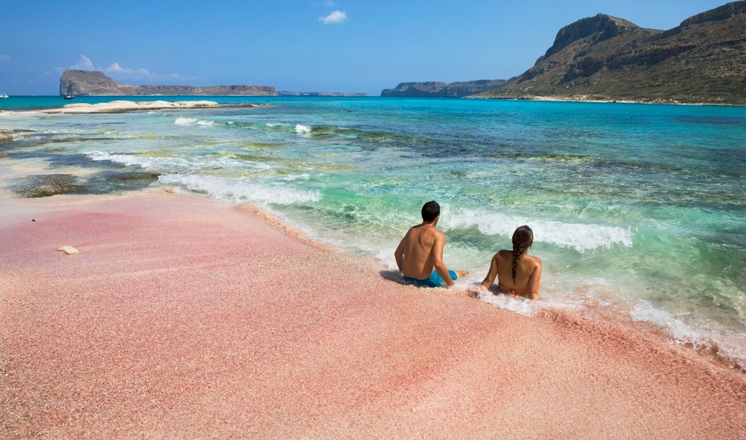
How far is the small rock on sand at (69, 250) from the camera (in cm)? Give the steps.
Opposite edges: (57, 249), (79, 251)
Physical size ≈ 35.5 cm
Size in the image = √((79 - 57)² + (251 - 249)²) = 22 px
Focal length ≈ 420 px
Depth = focal length · physical size / size in the image = 420 · 35.5 / 22 = 677.7 cm
